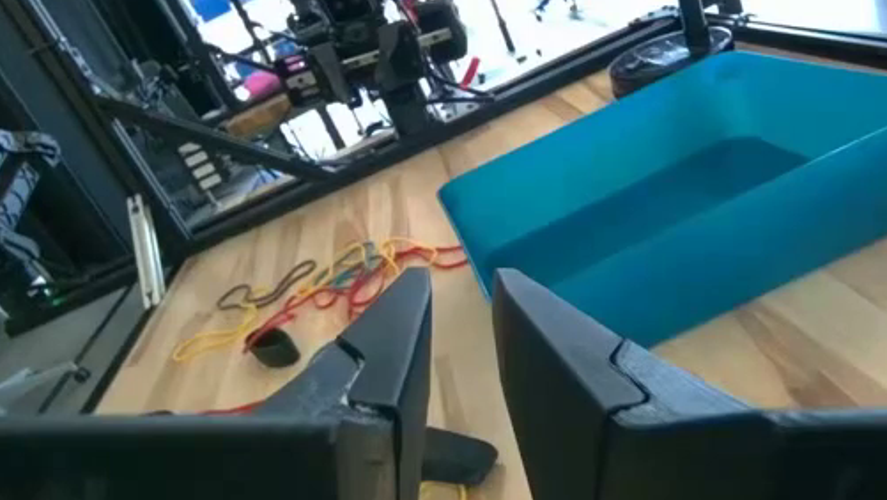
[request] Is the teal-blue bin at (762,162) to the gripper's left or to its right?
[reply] right
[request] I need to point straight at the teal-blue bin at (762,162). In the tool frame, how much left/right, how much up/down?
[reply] right 9.2 inches / down 2.4 inches
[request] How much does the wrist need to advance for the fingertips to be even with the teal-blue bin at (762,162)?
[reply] 11.7 inches
